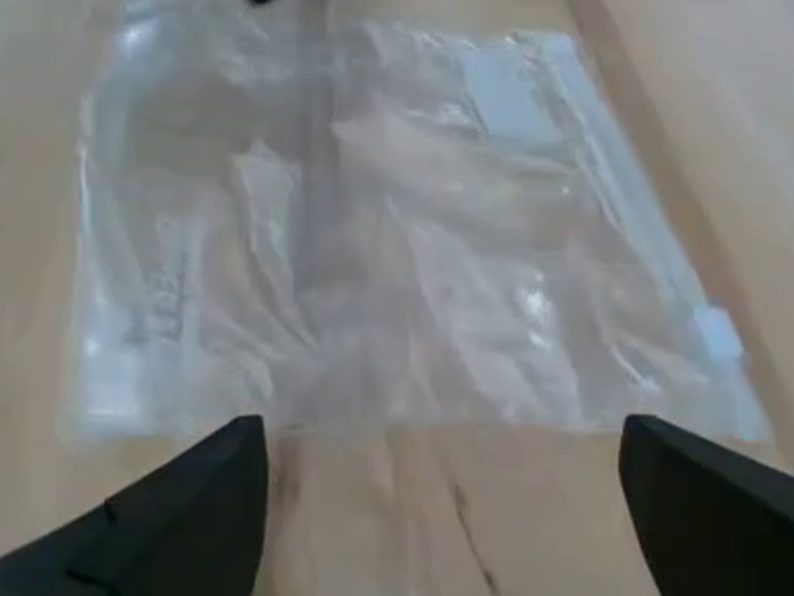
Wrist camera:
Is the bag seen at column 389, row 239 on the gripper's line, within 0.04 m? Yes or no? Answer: Yes.
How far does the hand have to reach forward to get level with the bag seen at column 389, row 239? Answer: About 0.090 m.
